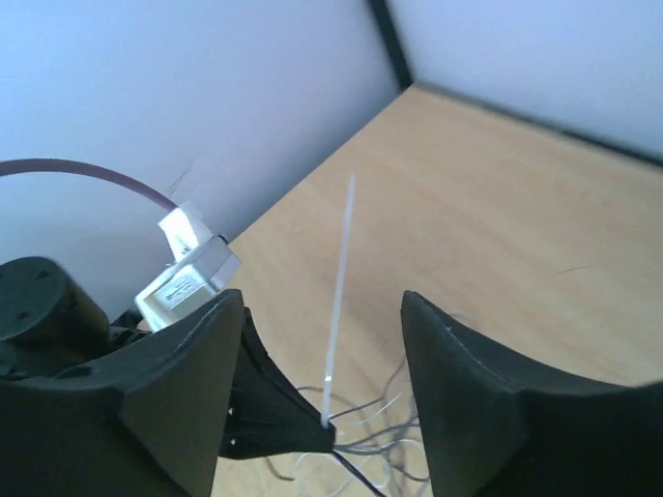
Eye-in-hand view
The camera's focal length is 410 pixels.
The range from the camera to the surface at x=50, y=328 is 226mm.
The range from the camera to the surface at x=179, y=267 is 234mm.
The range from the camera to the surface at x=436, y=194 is 622mm.
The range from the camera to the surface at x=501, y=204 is 560mm.
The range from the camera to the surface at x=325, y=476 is 454mm.
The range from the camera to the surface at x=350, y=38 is 749mm.
